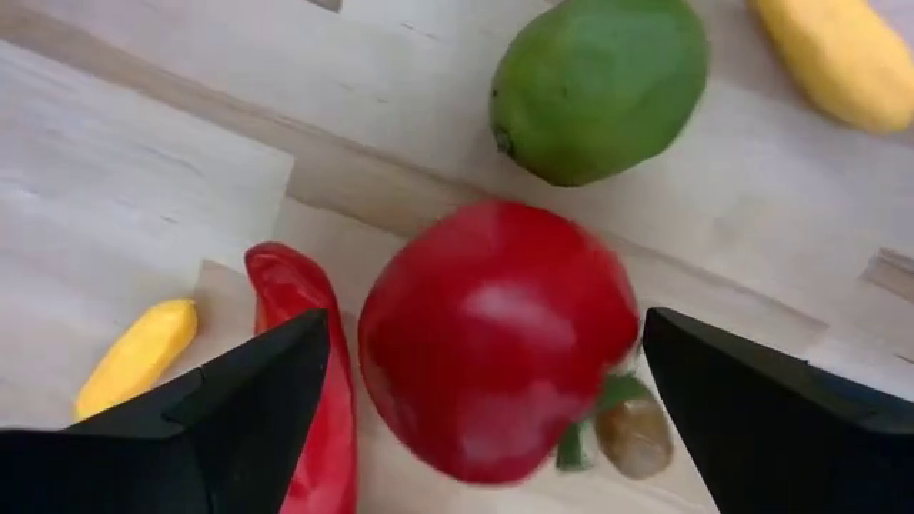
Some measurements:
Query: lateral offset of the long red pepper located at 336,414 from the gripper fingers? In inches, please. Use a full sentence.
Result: The left/right gap between the gripper fingers and the long red pepper located at 336,414 measures 1.8in left.
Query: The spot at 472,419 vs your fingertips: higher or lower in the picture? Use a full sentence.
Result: In the picture, the spot at 472,419 appears lower than the fingertips.
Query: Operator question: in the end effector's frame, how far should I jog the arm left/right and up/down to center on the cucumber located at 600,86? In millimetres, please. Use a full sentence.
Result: To line the gripper up with the cucumber located at 600,86 in its own frame, it should move 22mm right and 54mm up.
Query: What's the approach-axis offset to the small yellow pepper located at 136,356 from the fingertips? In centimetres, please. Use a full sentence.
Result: Looking down the gripper's axis, the fingertips are behind the small yellow pepper located at 136,356 by 3.2cm.
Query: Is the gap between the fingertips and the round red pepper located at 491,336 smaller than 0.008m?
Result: no
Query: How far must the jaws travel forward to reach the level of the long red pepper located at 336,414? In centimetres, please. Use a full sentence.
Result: The fingertips would draw even with the long red pepper located at 336,414 after a forward move of 1.5cm.
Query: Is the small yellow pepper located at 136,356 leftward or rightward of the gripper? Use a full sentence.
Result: Aligning the TCP with the small yellow pepper located at 136,356 requires a shift to the left.
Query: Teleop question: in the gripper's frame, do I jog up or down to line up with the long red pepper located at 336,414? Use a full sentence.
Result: To aim directly at the long red pepper located at 336,414, the end effector must shift, in its own frame, down.
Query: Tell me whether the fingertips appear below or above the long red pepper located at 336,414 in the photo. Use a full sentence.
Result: The fingertips appear above the long red pepper located at 336,414 in the photo.
